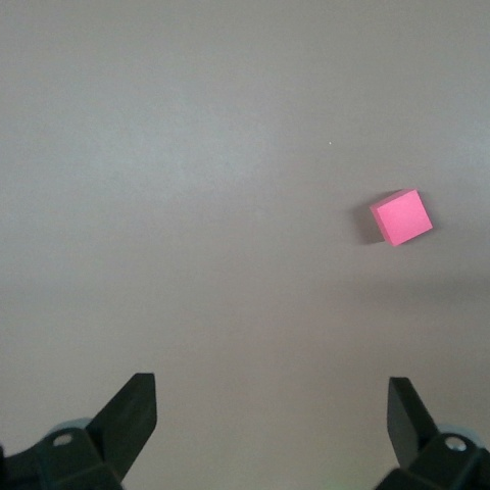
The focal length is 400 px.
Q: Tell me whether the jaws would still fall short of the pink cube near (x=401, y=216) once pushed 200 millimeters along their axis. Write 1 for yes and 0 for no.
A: 1
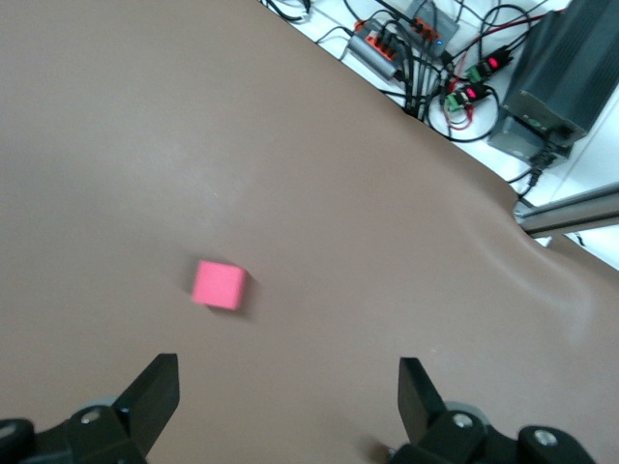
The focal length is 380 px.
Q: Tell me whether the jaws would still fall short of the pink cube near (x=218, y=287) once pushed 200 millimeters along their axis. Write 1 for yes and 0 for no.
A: 1
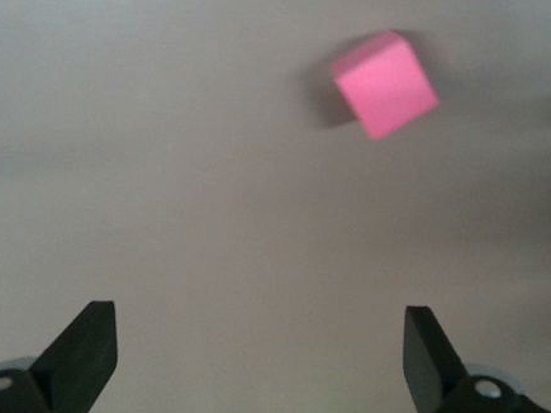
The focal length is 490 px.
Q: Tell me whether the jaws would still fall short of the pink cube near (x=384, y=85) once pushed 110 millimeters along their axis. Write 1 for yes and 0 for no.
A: 1
